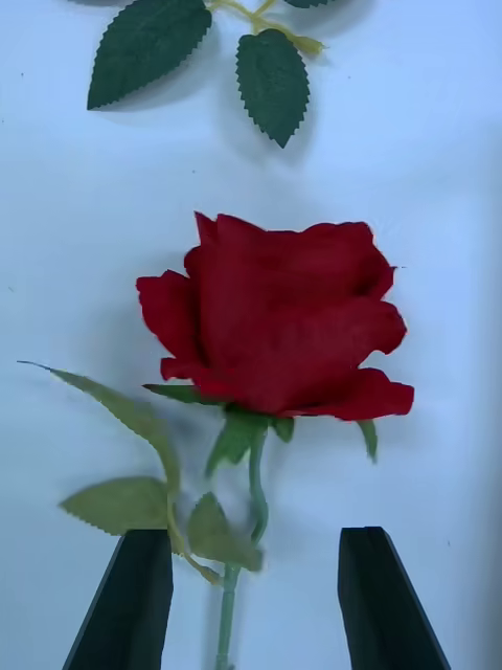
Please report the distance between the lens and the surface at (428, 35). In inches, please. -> 6 inches
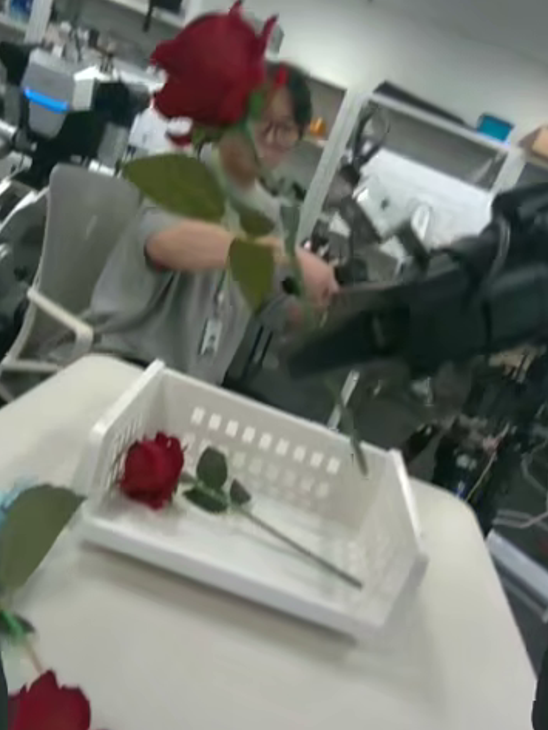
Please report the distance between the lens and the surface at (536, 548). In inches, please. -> 107 inches
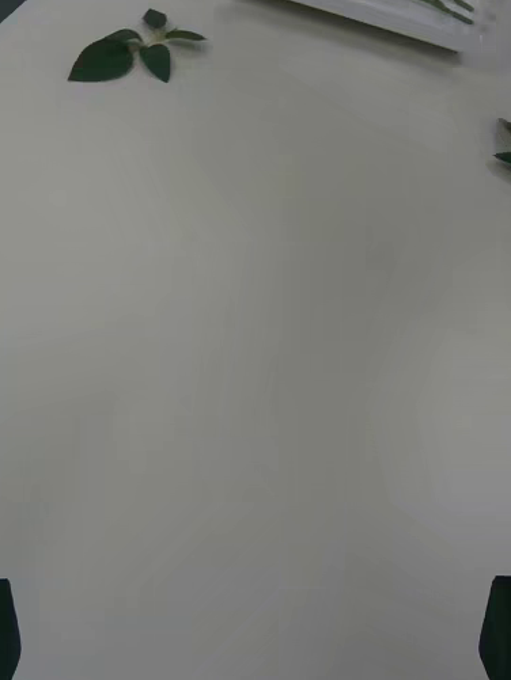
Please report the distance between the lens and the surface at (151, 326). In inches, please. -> 16 inches
